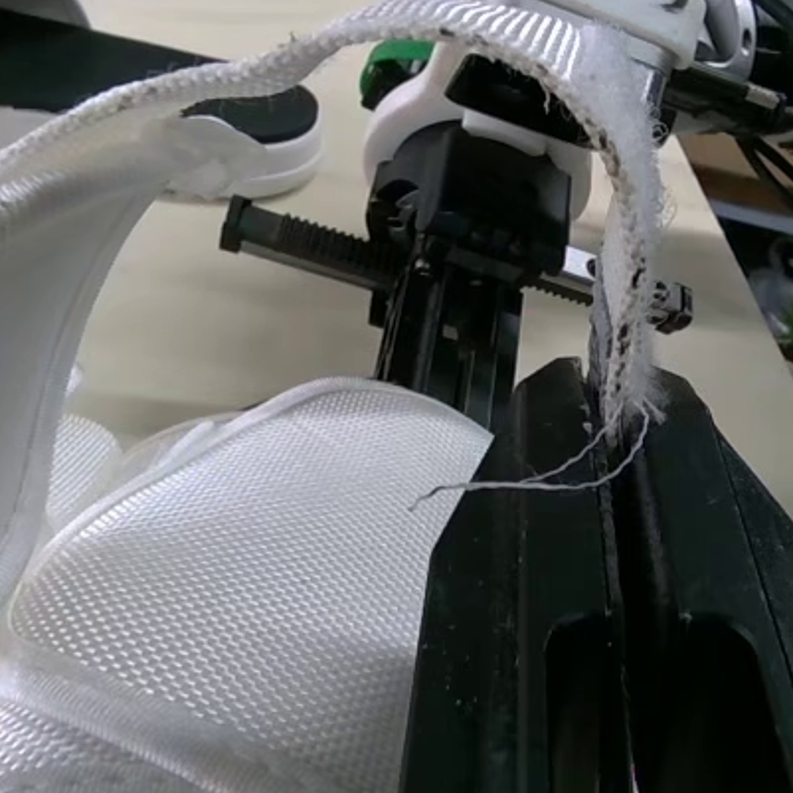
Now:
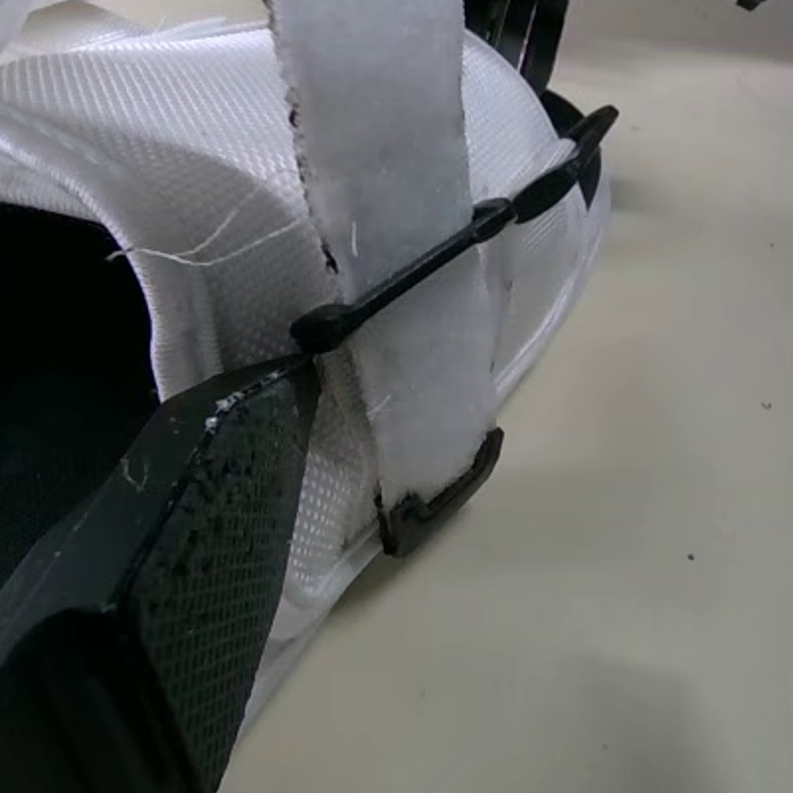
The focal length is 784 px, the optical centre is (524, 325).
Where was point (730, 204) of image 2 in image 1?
hidden
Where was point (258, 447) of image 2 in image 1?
on the gripper
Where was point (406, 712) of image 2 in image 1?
out of view
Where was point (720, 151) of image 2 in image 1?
hidden
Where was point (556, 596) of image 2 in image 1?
out of view
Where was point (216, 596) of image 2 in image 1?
on the gripper
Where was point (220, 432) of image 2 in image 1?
on the gripper
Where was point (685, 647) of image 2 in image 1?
out of view
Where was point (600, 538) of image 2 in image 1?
out of view
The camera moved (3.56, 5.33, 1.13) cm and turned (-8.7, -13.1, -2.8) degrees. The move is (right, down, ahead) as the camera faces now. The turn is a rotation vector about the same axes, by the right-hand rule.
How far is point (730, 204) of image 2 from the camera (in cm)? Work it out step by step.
In image 1: hidden, so can't triangulate
Depth by eye ≈ 21.2 cm
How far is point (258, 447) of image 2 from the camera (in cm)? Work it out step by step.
In image 1: it moves with the camera, so can't triangulate
Depth by eye ≈ 7.8 cm
